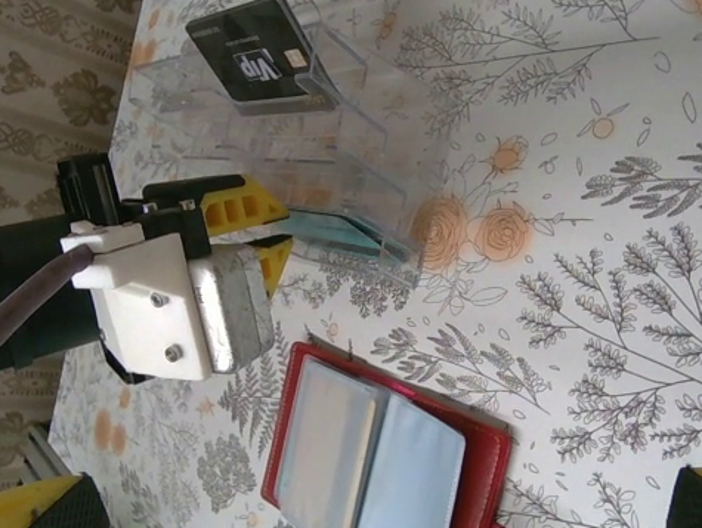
**I need the actual distance from the card holder located at <387, 481> to the surface at <373, 437>, not the on-screen one. Report lengths in centimetres.**
2.4 centimetres

**I'm wondering how far the surface at <107, 175> is from the surface at <485, 222>. Report lengths in centimetres.**
17.1 centimetres

**Is distance camera to the card holder located at <387, 481> smaller than 10 centimetres? Write 1 for yes and 0 for no.**
0

**What's the camera's distance to the surface at <485, 222>? Report lengths in centimetres.**
28.4 centimetres

**I want to know how far the surface at <361, 506> is from the surface at <361, 419>. Report lengths in centimetres.**
4.6 centimetres

**Check: the surface at <107, 175> nearer than 40 centimetres to camera? Write 1 for yes and 0 for no.**
1

**Camera-wise, the surface at <361, 419> or the surface at <269, 326>, which is closer?**
The surface at <269, 326>

